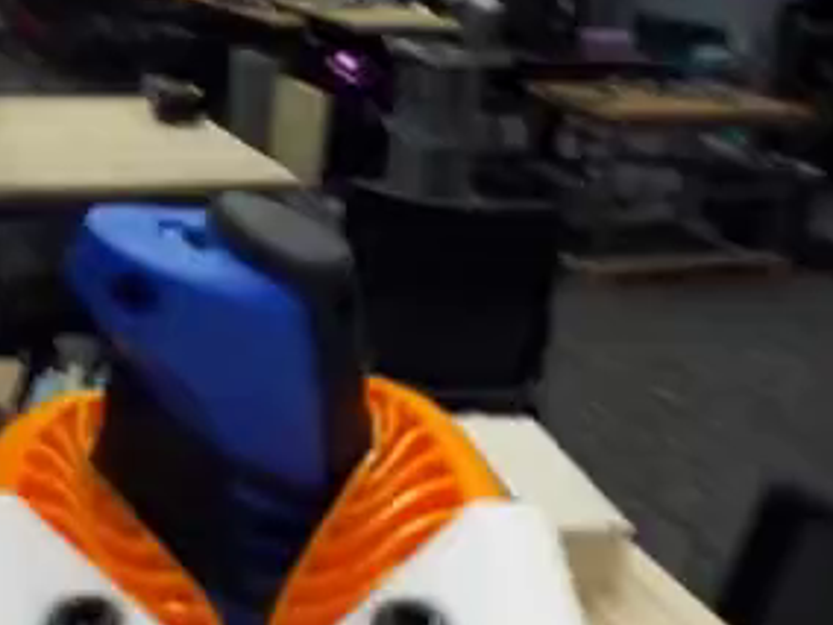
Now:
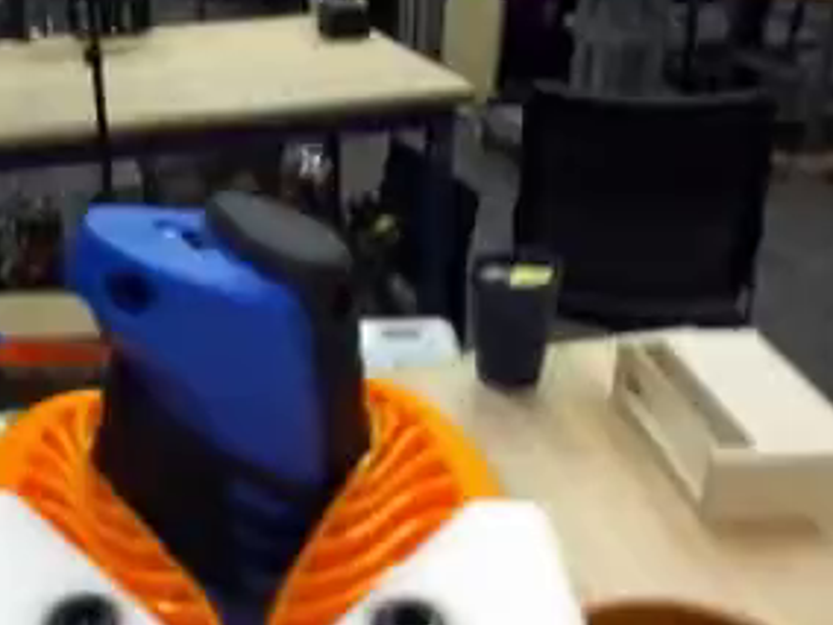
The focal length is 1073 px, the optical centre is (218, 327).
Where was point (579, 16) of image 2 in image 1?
[396, 119]
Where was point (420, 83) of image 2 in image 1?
[249, 171]
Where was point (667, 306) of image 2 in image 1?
[466, 392]
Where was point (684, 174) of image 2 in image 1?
[484, 272]
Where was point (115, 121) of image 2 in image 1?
out of view
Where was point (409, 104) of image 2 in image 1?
[238, 190]
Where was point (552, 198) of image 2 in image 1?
[367, 287]
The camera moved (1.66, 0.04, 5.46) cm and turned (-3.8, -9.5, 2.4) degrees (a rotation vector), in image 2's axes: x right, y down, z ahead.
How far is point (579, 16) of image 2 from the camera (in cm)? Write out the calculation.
Match in image 1: (396, 119)
Lens distortion: small
Corrected for the turn = (396, 119) rotated by (3.8, 9.5, -2.4) degrees = (579, 22)
Shift in y = 22 - 16 = 6 px, too small to triangulate
Estimated depth ~ 386.5 cm
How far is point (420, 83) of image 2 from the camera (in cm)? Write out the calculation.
Match in image 1: (249, 171)
Lens distortion: small
Corrected for the turn = (249, 171) rotated by (3.8, 9.5, -2.4) degrees = (423, 89)
Shift in y = 89 - 83 = 6 px, too small to triangulate
Estimated depth ~ 234.8 cm
